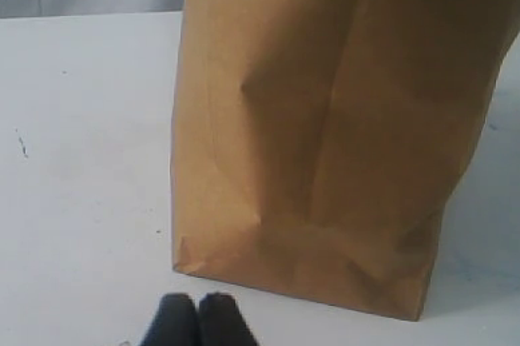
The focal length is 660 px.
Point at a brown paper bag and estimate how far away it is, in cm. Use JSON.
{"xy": [358, 6], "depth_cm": 26.5}
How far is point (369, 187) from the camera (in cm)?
31.5
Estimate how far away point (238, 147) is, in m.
0.314
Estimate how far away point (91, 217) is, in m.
0.420
